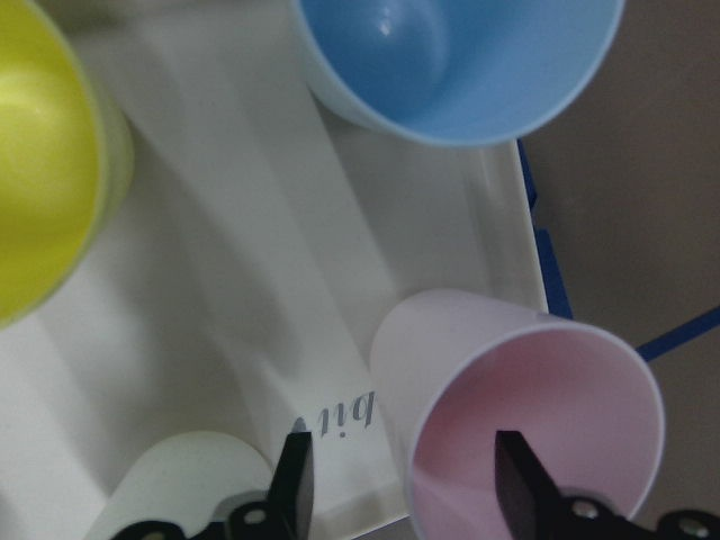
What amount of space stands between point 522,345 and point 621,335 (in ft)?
0.270

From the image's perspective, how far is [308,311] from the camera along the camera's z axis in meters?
0.203

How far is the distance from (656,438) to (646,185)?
0.407ft

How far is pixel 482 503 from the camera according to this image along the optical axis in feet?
0.449

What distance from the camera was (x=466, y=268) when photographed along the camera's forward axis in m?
0.213

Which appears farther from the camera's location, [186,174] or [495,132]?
[186,174]

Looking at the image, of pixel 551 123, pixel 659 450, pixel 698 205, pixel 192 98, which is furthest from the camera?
pixel 698 205

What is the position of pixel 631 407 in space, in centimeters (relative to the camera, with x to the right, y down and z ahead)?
(7.8, 4.0, 15.2)

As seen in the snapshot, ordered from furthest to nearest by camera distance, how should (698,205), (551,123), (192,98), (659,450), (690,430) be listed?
(690,430) > (698,205) > (551,123) > (192,98) > (659,450)

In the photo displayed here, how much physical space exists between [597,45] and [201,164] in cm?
12.7

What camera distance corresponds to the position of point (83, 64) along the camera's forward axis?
0.548ft

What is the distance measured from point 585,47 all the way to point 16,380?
0.679 ft

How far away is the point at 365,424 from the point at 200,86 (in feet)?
0.474

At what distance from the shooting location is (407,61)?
0.187m

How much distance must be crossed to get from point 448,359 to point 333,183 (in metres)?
0.084

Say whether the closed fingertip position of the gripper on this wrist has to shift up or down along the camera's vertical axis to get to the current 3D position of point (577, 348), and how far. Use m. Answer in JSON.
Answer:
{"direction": "up", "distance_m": 0.035}

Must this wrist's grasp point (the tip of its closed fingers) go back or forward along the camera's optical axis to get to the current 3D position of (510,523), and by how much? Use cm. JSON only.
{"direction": "back", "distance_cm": 4.6}

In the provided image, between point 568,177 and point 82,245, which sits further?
point 568,177

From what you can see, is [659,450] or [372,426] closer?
[659,450]

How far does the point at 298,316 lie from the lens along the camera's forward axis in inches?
7.96

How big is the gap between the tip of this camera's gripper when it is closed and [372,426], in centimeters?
6.0

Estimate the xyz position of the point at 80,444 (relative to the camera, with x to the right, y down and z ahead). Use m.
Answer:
(-0.105, 0.064, 0.193)

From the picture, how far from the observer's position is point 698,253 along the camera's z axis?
24.2 centimetres

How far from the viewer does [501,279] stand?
21.7cm

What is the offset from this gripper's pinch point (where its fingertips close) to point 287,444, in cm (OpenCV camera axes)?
(-3.3, -1.1, -2.1)

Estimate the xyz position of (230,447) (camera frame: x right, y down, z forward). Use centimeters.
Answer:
(-4.9, 6.5, 19.3)

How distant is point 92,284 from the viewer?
183 mm
